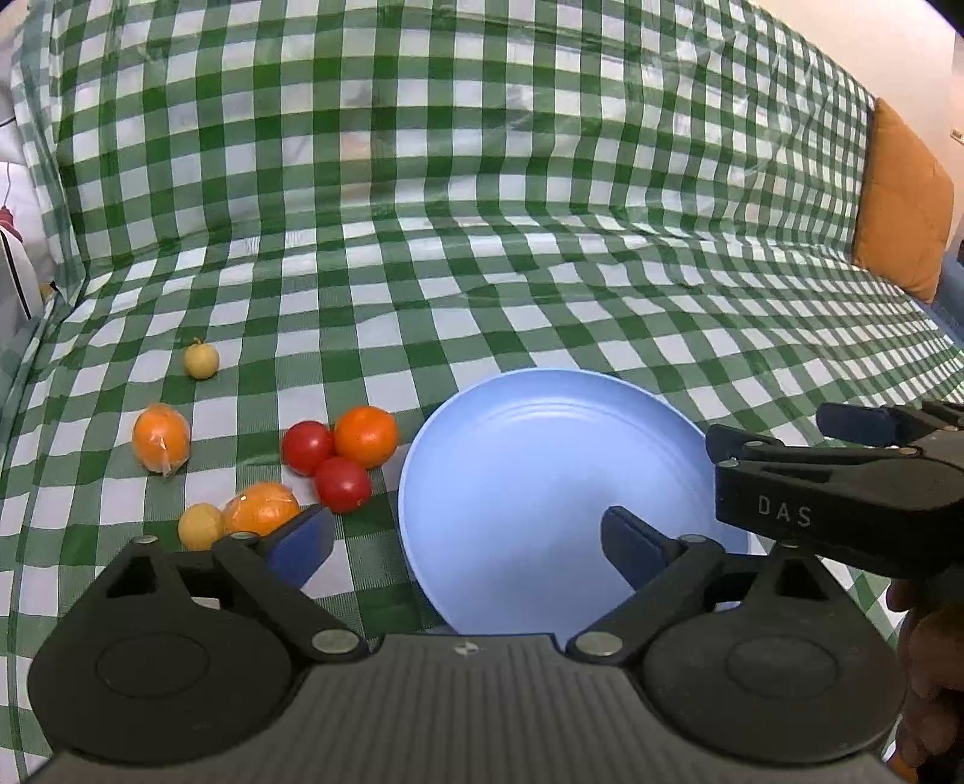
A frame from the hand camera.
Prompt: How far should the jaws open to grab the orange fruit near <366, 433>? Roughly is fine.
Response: 4 cm

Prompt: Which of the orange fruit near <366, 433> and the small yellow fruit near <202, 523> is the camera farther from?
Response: The orange fruit

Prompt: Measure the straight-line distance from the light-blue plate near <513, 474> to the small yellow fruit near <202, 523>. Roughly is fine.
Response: 18 cm

